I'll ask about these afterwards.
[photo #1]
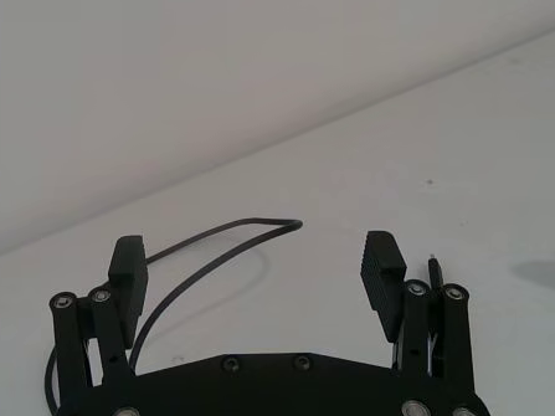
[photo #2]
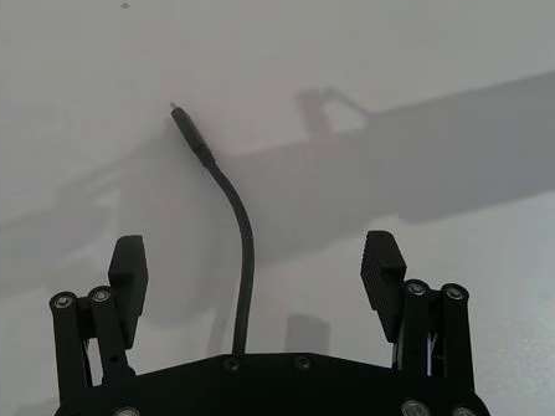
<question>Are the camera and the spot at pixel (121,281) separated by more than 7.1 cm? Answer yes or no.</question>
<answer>Yes.</answer>
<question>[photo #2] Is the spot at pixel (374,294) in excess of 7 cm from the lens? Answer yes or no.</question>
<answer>Yes.</answer>
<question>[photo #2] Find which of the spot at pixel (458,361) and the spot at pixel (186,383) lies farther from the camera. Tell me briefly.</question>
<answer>The spot at pixel (458,361).</answer>
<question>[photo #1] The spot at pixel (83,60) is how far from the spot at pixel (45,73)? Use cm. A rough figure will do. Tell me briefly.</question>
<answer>Best guess: 4 cm.</answer>
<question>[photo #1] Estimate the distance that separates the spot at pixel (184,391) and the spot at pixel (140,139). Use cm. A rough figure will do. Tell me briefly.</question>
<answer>Around 40 cm, point to point.</answer>
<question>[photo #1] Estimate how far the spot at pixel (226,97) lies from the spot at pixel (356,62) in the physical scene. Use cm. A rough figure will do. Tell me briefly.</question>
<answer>They're about 17 cm apart.</answer>
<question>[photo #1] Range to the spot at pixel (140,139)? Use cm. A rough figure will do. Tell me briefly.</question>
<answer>48 cm, roughly.</answer>
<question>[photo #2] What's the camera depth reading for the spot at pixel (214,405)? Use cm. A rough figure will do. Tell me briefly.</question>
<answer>Depth: 11 cm.</answer>
